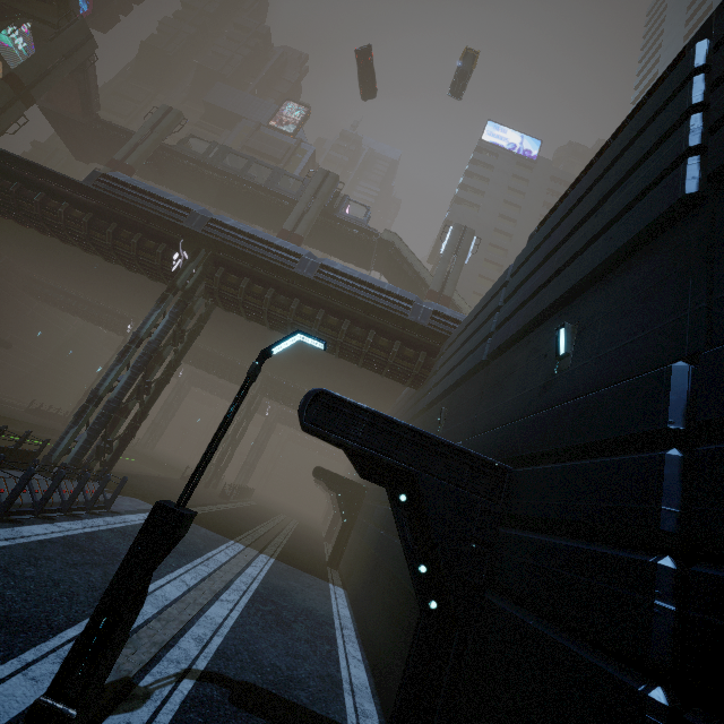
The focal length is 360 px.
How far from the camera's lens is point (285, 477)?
2753 inches

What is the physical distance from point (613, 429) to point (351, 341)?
14088mm

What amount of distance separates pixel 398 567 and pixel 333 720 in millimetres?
3721

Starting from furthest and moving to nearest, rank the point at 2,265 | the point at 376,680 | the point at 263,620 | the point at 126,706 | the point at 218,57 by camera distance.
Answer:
the point at 218,57 > the point at 2,265 > the point at 263,620 > the point at 376,680 > the point at 126,706

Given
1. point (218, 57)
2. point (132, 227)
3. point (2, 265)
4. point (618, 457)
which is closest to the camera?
point (618, 457)

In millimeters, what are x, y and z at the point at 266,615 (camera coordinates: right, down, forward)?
(-2632, 6994, 9969)

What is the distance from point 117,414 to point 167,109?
32330mm

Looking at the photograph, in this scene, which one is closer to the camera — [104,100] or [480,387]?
[480,387]

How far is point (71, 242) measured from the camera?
19.6 metres

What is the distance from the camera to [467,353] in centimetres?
1208

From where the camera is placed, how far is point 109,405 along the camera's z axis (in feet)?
50.5

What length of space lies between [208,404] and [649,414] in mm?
73871

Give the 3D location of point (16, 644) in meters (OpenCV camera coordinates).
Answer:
(-4.89, 3.99, 5.12)

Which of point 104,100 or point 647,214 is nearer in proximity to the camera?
point 647,214

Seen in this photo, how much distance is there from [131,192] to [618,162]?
20503mm

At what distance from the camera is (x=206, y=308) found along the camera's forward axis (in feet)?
64.8

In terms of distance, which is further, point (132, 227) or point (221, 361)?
point (221, 361)

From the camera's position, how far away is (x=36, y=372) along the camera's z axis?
1698 inches

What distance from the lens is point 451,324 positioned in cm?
1767

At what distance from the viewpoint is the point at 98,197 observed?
18000 mm

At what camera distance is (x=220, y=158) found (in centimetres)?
3612

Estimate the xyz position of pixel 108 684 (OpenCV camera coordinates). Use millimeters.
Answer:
(-3554, 4520, 5066)

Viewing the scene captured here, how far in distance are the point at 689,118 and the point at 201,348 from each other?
3789 centimetres
